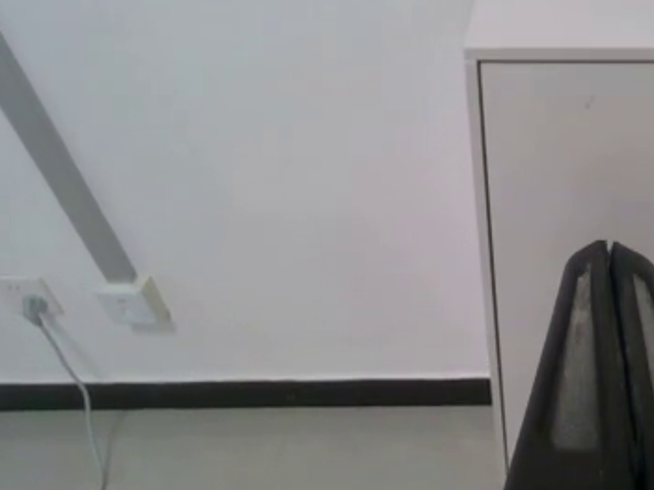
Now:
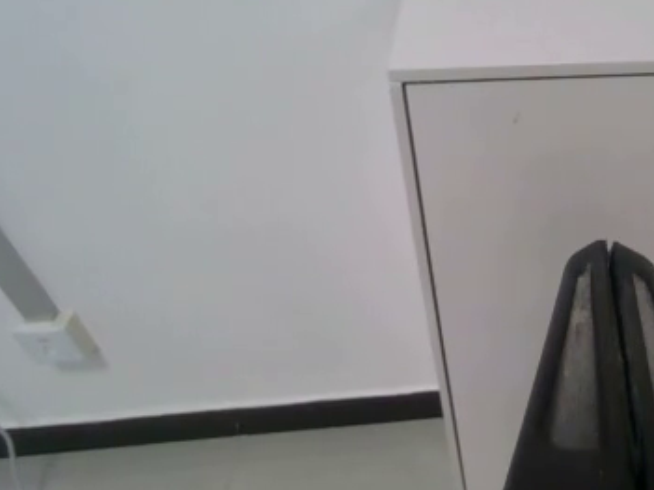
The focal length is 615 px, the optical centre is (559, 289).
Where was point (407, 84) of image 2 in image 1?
[482, 63]
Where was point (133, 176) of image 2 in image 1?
[212, 148]
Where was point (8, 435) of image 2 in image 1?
[85, 389]
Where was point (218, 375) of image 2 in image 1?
[278, 347]
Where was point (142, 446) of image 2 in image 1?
[203, 410]
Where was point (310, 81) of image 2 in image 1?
[383, 62]
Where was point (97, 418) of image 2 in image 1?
[165, 379]
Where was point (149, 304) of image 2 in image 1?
[219, 274]
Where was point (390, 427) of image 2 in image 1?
[437, 410]
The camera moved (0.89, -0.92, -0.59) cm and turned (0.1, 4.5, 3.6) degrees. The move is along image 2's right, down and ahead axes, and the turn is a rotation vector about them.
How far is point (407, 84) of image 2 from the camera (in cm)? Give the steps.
Same point in image 1: (482, 63)
Lens distortion: small
With the camera's turn undone = (482, 63) rotated by (-0.1, -4.5, -3.6) degrees = (418, 68)
Parallax in y = 68 - 84 = -16 px
Pixels from centre = 68 - 289 = -221 px
Depth = (focal length × move down - pixels from centre × move ahead) / parallax = (615 × (-0.92) - (-221) × (-0.59)) / (-16) = (-565.8 - 130.39) / (-16) = -696.19 / (-16) = 43.5 cm
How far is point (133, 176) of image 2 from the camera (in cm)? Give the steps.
Same point in image 1: (212, 148)
Lens distortion: small
With the camera's turn undone = (212, 148) rotated by (-0.1, -4.5, -3.6) degrees = (137, 167)
Parallax in y = 167 - 176 = -9 px, too small to triangulate
Depth by eye ≈ 73.3 cm
